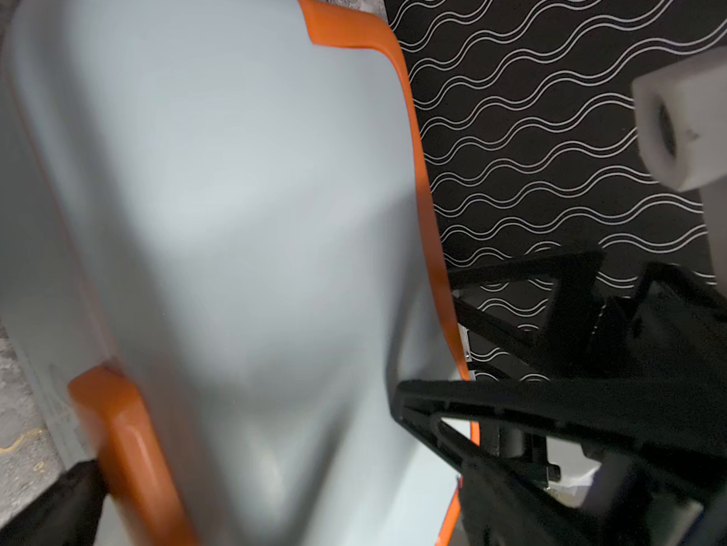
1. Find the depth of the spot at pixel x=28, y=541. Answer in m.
approx. 0.058 meters
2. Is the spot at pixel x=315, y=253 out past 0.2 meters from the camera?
no
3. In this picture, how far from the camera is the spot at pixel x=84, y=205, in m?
approx. 0.065 meters
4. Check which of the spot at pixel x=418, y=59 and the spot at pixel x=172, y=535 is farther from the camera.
the spot at pixel x=418, y=59
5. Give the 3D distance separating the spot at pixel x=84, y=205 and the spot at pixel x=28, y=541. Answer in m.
approx. 0.060 meters
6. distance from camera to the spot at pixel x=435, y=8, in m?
approx. 0.569 meters
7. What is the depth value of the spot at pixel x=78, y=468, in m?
approx. 0.077 meters
